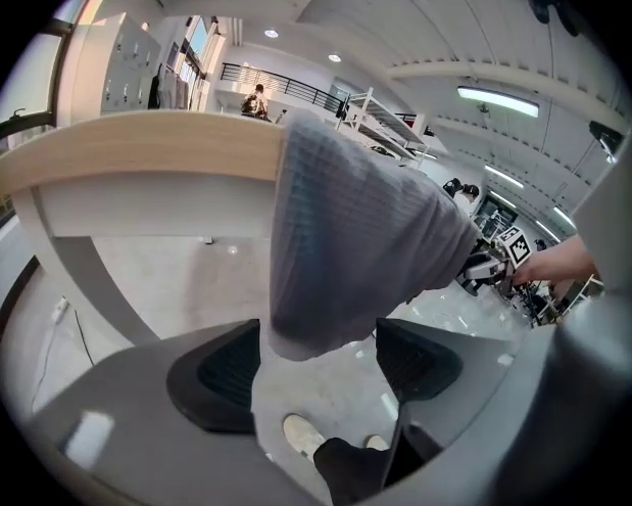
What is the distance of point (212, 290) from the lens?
775mm

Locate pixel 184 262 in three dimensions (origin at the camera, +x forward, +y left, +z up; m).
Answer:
(0.834, 0.864, -0.068)

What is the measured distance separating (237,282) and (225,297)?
0.427 ft

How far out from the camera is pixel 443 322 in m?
1.094

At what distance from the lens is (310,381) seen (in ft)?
1.911

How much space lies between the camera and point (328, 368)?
0.647 m

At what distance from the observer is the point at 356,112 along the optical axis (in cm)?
214.8

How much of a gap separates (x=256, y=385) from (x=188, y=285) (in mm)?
645

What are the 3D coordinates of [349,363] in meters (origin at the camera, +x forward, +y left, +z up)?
(0.687, -0.171, -0.566)

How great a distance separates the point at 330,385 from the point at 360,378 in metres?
0.165

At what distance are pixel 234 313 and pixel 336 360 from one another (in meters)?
0.574

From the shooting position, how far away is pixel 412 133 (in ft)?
7.348

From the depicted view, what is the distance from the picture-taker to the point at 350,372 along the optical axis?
650 millimetres

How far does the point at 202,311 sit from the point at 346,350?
77.5 centimetres

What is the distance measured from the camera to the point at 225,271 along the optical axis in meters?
0.905

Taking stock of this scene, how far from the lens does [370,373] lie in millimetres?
659

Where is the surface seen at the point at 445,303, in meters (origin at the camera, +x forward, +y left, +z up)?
(1.330, -1.388, -0.551)

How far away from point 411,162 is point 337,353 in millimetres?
4156
